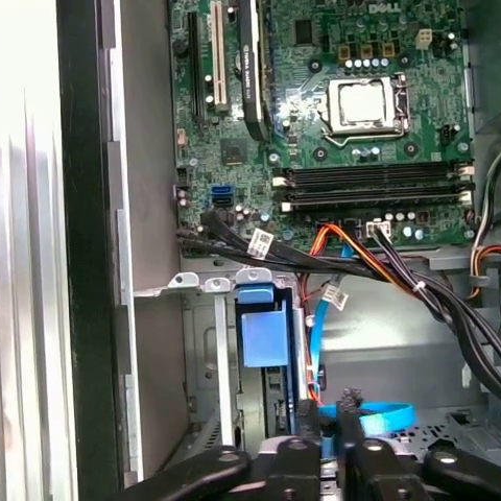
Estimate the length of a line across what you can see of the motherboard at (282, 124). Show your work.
True span ≈ 24.4 cm
Endpoints: (174, 124), (468, 124)
Span in the image = 468 - 174 = 294 px
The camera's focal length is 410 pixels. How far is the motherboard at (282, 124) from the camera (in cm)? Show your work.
Distance = focal length × true span / span in the image = 410 × 24.4 / 294 = 34.0 cm
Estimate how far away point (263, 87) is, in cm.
27.2
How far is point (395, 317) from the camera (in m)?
0.36
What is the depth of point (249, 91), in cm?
27.2
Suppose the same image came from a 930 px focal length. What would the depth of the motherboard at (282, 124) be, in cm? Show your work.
Distance = focal length × true span / span in the image = 930 × 24.4 / 294 = 77.2 cm
